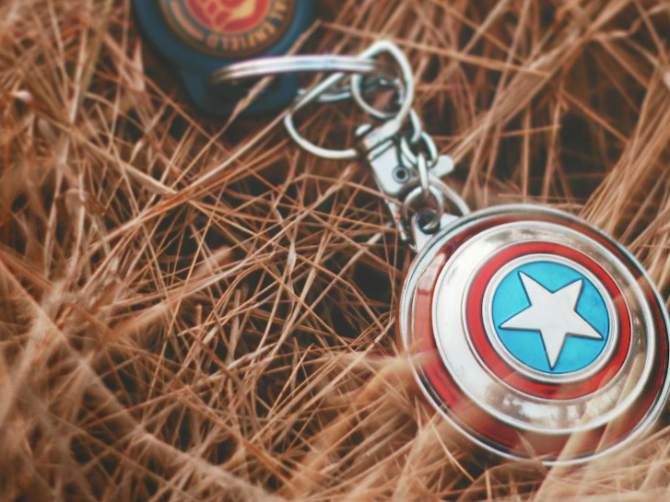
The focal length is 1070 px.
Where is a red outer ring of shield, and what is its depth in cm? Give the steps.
Position in the image: (509, 432)
Endpoints: (417, 347), (662, 391)
Size in pixels = sqrt((662 - 417)**2 + (391 - 347)**2) = 249 px
Physical size ~ 3.9 cm
Depth = focal length * physical size / size in pixels = 1070 * 3.9 / 249 = 16.8 cm
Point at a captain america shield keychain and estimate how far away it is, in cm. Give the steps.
Position in the image: (496, 284)
Endpoints: (300, 58), (628, 438)
Size in pixels = sqrt((628 - 300)**2 + (438 - 58)**2) = 502 px
Physical size ~ 8.2 cm
Depth = focal length * physical size / size in pixels = 1070 * 8.2 / 502 = 17.5 cm
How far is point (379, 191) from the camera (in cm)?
19.2
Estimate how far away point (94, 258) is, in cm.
18.2
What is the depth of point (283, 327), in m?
0.180
